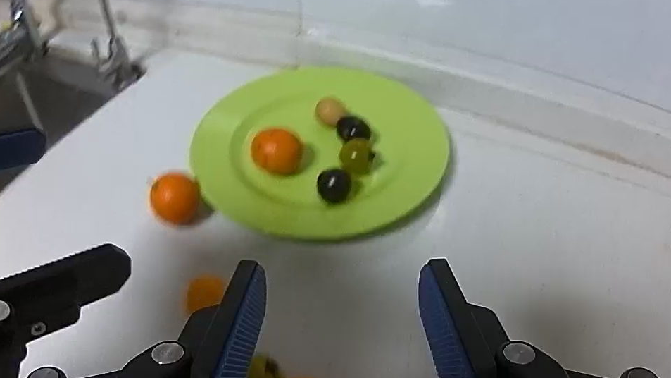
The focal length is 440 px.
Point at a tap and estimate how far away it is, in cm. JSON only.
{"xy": [115, 68], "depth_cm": 47.8}
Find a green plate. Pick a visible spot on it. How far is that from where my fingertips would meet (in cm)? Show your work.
Where the fingertips would meet: pixel (345, 272), depth: about 12.9 cm
Green plate: pixel (408, 131), depth: about 37.8 cm
Ahead = object depth - fingertip depth = 37.8 - 12.9 = 24.9 cm
Right of the fingertips: about 5.7 cm
Down from the fingertips: about -5.5 cm
Total distance = sqrt(ahead^2 + right^2 + down^2) = sqrt(24.9^2 + 5.7^2 + (-5.5)^2) = 26.1 cm
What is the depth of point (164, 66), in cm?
50.5
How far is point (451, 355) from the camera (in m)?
0.082
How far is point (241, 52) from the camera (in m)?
0.499
